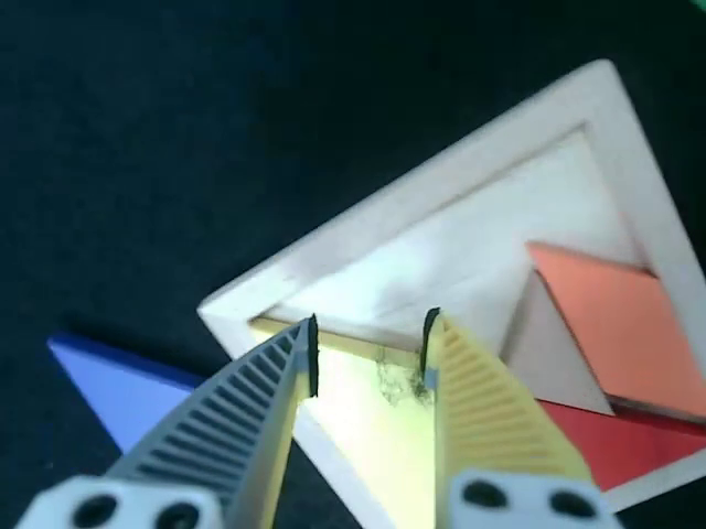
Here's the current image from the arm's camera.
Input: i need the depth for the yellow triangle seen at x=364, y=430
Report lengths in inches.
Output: 5.9 in
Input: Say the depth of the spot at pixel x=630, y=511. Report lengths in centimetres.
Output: 15.5 cm
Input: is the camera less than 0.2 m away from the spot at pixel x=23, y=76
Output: Yes
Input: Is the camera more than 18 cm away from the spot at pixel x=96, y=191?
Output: No
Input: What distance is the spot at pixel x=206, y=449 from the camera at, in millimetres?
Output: 82 mm
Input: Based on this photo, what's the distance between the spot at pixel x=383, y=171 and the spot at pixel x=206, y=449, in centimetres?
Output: 7.7 cm
